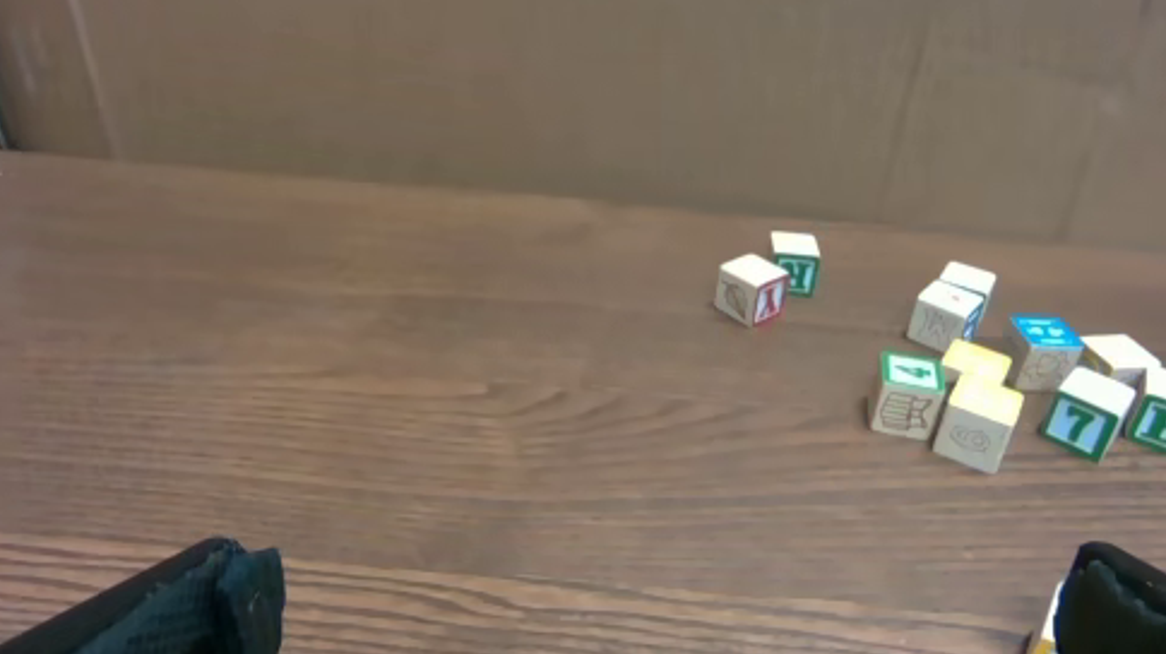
Prompt: I need the width of the white acorn cube @ x=751, y=280.
Response: 0.042 m

Prompt: From this vantage point, how far off is the white acorn cube @ x=751, y=280?
Response: 0.460 m

